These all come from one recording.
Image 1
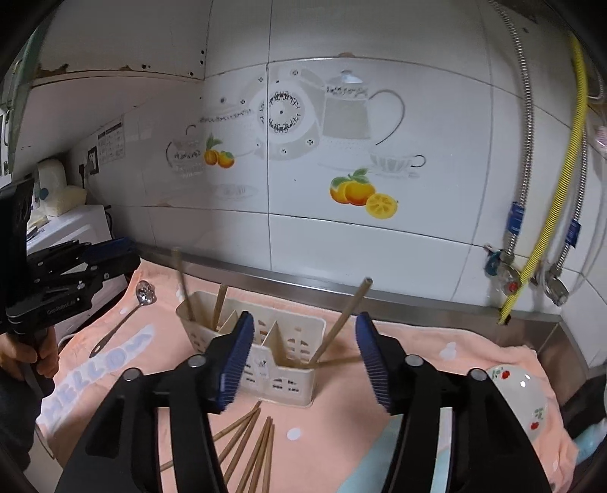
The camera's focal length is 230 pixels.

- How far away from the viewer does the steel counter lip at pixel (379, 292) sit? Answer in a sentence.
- It's about 37.3cm away.
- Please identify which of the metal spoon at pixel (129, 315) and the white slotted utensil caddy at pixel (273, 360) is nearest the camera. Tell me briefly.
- Looks like the white slotted utensil caddy.
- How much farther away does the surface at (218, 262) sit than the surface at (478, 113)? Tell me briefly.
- Just about 24.8cm.
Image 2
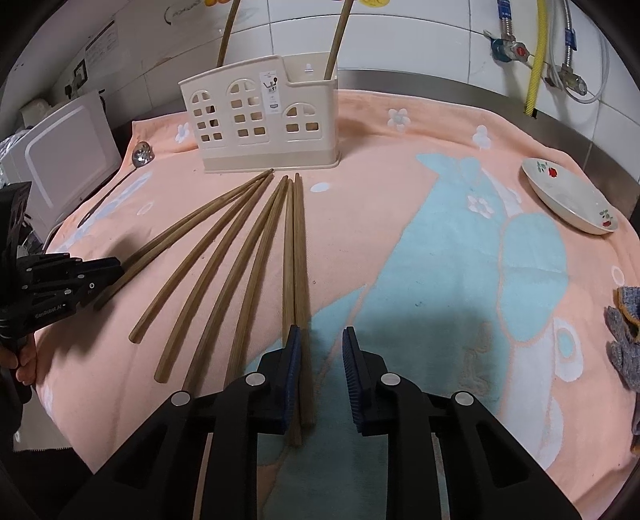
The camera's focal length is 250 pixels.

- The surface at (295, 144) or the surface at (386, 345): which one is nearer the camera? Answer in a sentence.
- Pretty sure it's the surface at (386, 345).
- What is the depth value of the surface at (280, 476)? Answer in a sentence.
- The surface at (280, 476) sits about 8.6cm away.
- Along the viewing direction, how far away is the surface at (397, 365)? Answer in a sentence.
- I'd estimate 12.1cm.
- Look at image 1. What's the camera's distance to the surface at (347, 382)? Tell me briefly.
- Around 34.1cm.
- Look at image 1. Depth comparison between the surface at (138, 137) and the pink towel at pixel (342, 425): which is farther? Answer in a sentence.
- The surface at (138, 137) is more distant.
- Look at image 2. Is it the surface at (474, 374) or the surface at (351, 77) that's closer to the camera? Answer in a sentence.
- The surface at (474, 374) sits closer.
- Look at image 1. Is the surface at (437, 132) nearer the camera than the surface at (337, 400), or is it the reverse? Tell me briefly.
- Closer: the surface at (437, 132)
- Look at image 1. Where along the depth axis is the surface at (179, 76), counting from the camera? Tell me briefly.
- Somewhere near 23.9cm.
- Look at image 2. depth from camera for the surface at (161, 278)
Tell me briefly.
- Roughly 17.6cm from the viewpoint.
